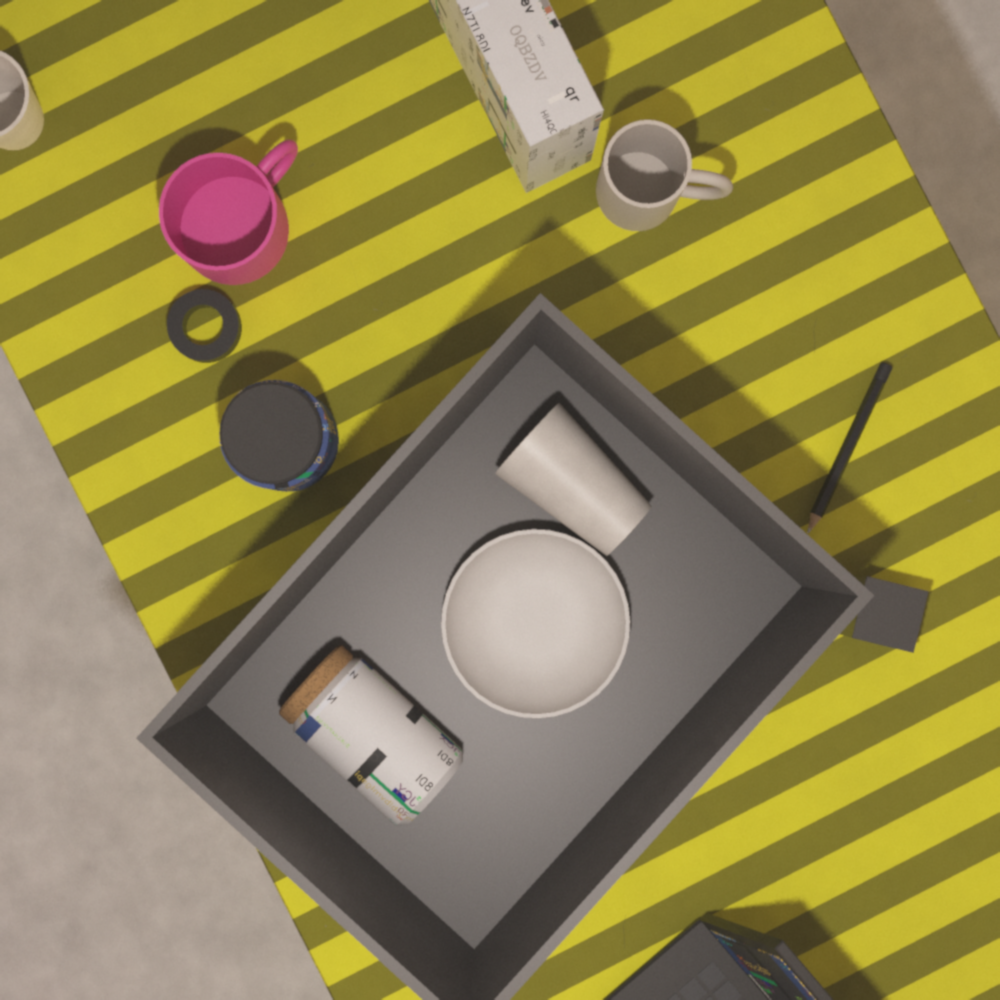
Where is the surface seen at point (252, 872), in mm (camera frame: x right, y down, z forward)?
(-291, 438, 2045)

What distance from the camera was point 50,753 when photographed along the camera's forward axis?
204.8 centimetres

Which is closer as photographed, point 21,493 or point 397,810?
point 397,810

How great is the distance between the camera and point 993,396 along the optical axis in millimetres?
1381

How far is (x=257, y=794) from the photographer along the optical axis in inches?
49.19

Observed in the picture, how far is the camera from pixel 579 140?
128.2 centimetres

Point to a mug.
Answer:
[228, 214]

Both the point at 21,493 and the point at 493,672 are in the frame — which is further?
the point at 21,493

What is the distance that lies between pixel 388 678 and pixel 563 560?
0.167 meters

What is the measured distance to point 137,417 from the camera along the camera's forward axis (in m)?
1.380

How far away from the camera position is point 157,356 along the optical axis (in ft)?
4.532

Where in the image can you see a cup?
[575,481]

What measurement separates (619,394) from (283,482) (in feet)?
0.837

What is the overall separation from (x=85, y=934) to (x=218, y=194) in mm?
1037

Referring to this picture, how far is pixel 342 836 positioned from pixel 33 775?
2.696ft

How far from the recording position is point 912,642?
1.329 meters

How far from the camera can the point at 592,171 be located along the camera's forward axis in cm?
138.5

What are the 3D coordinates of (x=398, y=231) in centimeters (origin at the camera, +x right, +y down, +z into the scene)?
(-8.1, -21.3, 138.3)
